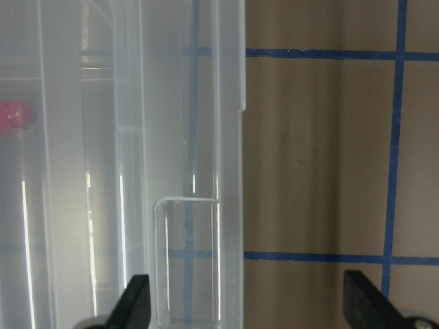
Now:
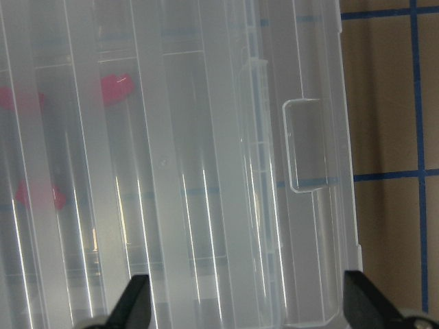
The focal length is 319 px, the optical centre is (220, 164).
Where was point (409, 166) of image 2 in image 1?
[372, 250]
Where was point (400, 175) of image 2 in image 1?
[360, 259]
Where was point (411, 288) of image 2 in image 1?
out of view
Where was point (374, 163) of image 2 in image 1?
[330, 241]
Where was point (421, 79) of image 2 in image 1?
[400, 144]
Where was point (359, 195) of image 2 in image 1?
[305, 278]
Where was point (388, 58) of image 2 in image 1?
[361, 113]
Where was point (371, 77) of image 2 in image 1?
[336, 134]
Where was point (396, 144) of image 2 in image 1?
[359, 221]
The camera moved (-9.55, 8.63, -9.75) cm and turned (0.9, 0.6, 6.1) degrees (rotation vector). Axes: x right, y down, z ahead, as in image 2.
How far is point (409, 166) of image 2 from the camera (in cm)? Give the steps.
Match in image 1: (372, 250)
Lens distortion: small
Without the rotation = (372, 250) rotated by (-0.9, -0.6, -6.1) degrees = (377, 238)
Parallax in y = 238 - 166 = 72 px
Pixels from centre = 238 - 164 = 74 px
Depth = (focal length × move down - pixels from centre × move ahead) / parallax = (319 × 8.63 - 74 × (-9.75)) / 72 = (2752.97 - (-721.5)) / 72 = 3474.47 / 72 = 48.3 cm
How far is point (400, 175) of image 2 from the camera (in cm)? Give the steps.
Match in image 1: (360, 259)
Lens distortion: small
Without the rotation = (360, 259) rotated by (-0.9, -0.6, -6.1) degrees = (366, 249)
Parallax in y = 249 - 175 = 74 px
Pixels from centre = 249 - 164 = 85 px
Depth = (focal length × move down - pixels from centre × move ahead) / parallax = (319 × 8.63 - 85 × (-9.75)) / 74 = (2752.97 - (-828.75)) / 74 = 3581.72 / 74 = 48.4 cm
